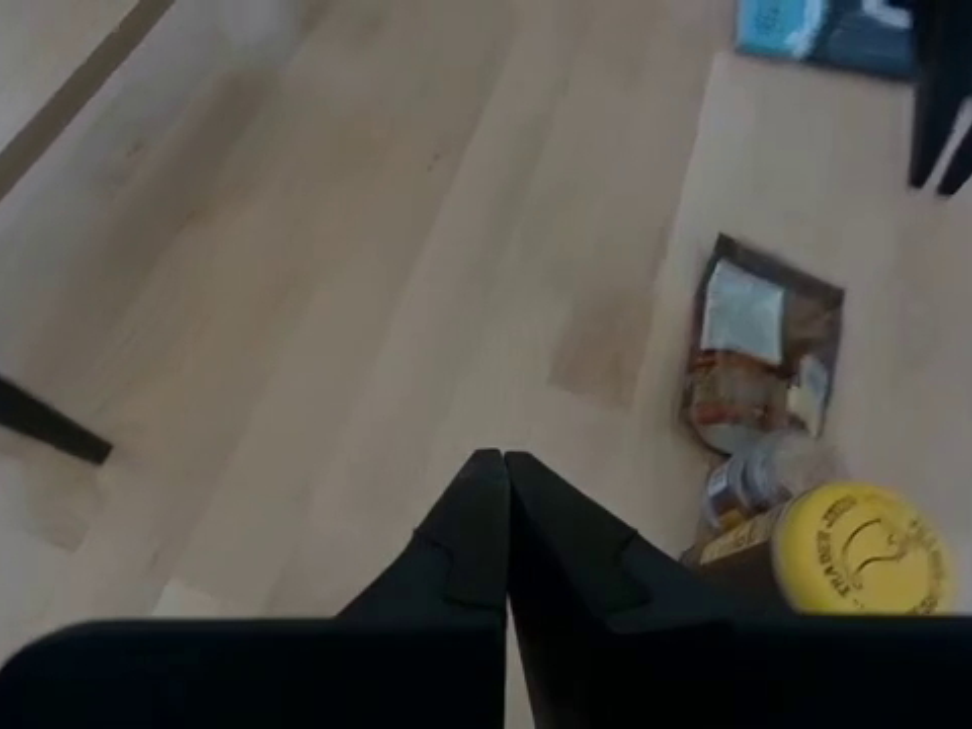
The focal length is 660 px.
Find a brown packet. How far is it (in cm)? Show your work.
Location: (770, 310)
Endpoints: (691, 339), (835, 362)
Size in pixels = sqrt((835 - 691)^2 + (362 - 339)^2) = 146 px
Real size ≈ 7.4 cm
Distance = focal length * real size / size in pixels = 660 * 7.4 / 146 = 33.5 cm
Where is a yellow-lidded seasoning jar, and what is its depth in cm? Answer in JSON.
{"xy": [841, 553], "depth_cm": 19.1}
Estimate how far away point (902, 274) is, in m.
0.37
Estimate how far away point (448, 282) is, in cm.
35.3
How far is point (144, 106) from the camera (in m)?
0.40
